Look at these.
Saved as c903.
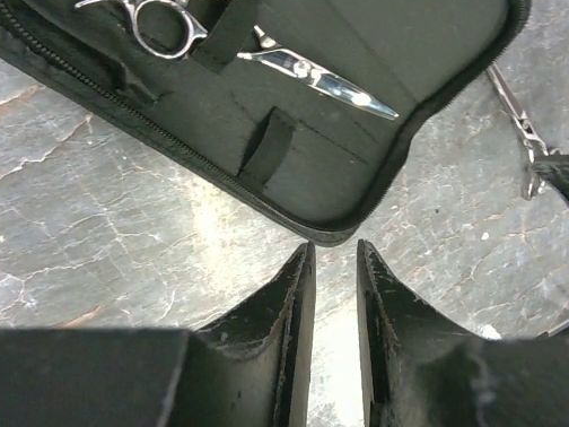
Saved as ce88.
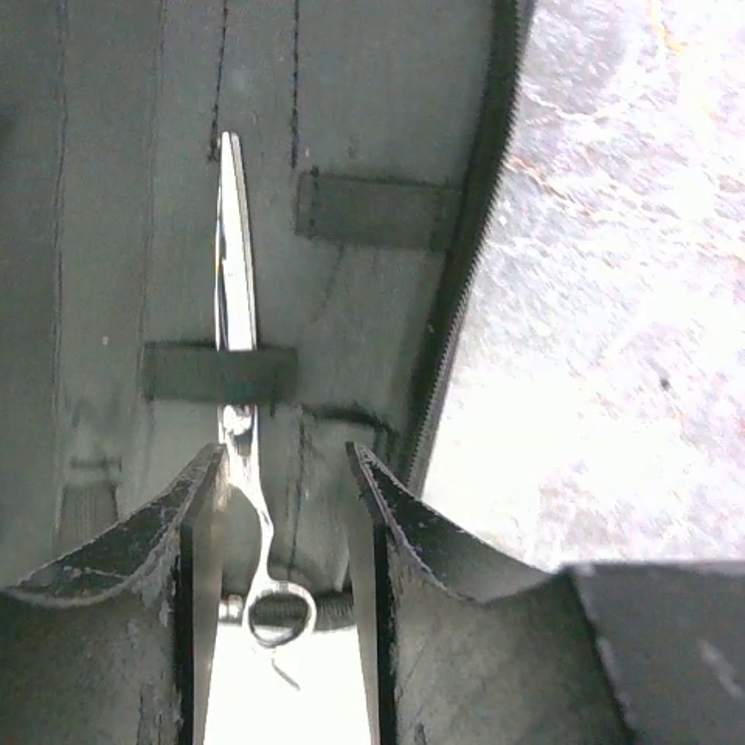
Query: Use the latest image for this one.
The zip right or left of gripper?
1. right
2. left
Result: 1
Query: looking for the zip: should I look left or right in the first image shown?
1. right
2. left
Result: 2
